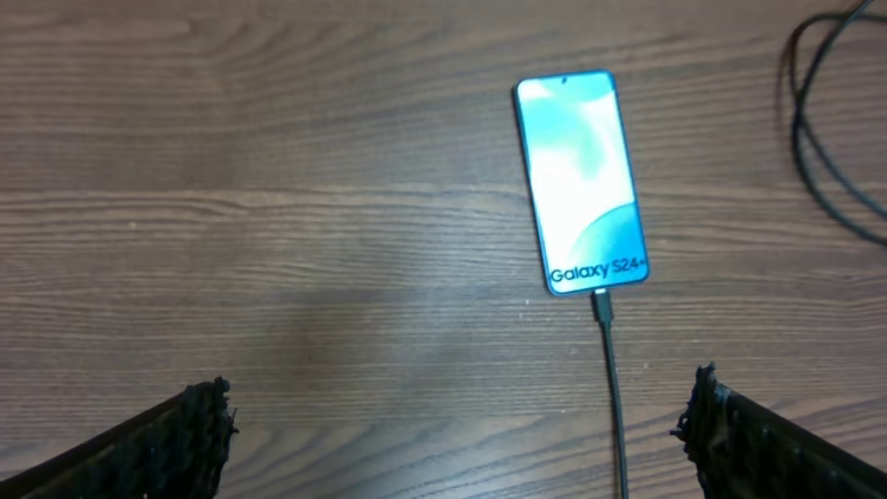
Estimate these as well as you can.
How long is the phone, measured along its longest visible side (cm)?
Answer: 15.6 cm
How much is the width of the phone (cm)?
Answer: 7.4 cm
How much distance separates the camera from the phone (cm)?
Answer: 32.1 cm
